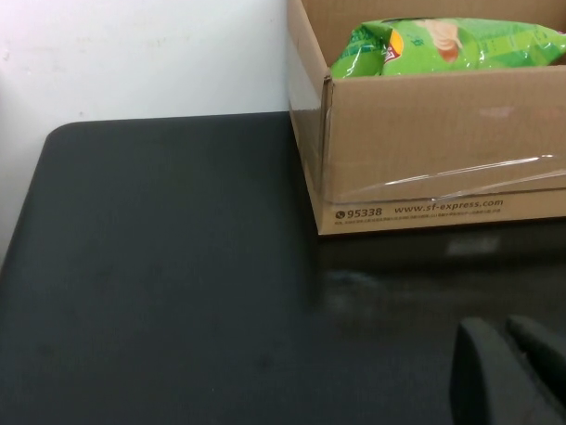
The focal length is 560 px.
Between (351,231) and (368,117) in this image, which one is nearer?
(368,117)

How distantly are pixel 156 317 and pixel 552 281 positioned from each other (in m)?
0.312

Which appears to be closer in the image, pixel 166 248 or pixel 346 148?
pixel 346 148

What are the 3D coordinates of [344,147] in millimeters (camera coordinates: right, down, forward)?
(46, -49, 422)

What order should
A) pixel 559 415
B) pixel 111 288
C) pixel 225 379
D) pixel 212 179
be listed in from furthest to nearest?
pixel 212 179 → pixel 111 288 → pixel 225 379 → pixel 559 415

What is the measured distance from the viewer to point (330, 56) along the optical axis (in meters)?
0.604

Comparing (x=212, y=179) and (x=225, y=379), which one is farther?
(x=212, y=179)

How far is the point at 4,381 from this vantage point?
1.242ft

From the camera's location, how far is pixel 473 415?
9.8cm

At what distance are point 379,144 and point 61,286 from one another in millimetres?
273

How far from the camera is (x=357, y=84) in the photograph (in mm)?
389

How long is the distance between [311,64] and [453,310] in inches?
8.63

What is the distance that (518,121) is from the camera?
1.388 ft

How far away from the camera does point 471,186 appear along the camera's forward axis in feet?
1.519

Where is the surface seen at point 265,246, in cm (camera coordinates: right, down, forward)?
(-1.5, 2.9, 48.1)

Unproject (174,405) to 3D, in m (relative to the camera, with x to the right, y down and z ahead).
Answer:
(-0.070, 0.125, 0.365)

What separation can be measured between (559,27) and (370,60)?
0.266 m

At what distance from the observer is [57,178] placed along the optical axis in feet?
1.831

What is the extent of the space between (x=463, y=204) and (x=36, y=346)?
1.159ft

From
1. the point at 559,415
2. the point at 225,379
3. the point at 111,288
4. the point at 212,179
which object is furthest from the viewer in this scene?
the point at 212,179

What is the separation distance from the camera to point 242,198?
1.750 feet

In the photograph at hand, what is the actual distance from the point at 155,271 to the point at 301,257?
0.121 meters

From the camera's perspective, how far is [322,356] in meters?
0.394
